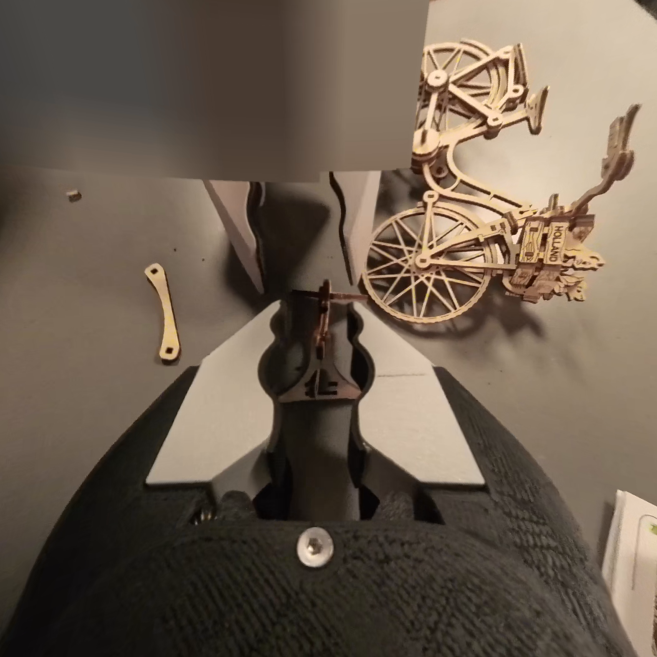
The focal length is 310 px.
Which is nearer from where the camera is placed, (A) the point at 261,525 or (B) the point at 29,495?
(A) the point at 261,525

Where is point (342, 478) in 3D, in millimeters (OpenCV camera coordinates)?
(6, 67, 137)

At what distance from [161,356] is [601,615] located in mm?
161

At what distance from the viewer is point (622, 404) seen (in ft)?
0.516

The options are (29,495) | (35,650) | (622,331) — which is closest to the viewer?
(35,650)

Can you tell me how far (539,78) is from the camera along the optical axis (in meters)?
0.249

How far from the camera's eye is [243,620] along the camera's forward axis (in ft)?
0.137

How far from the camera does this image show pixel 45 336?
0.496ft

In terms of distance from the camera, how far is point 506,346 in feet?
0.542

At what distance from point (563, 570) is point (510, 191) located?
214mm

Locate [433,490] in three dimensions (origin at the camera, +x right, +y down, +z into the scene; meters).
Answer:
(0.021, 0.033, 0.063)

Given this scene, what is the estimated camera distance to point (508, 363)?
0.531 feet

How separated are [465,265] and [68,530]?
0.171 meters

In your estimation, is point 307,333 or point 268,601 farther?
point 307,333

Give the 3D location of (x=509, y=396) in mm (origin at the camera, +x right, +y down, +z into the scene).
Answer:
(89, 34, 156)

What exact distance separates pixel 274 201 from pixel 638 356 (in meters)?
0.218

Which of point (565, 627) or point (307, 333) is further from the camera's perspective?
point (307, 333)

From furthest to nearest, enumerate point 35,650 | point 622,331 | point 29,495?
point 622,331
point 29,495
point 35,650

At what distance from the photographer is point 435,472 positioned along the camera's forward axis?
66mm

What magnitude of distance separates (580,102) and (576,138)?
0.133ft

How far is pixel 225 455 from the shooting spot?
2.66 inches

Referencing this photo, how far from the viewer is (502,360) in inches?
6.38

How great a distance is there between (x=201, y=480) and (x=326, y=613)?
3.4cm
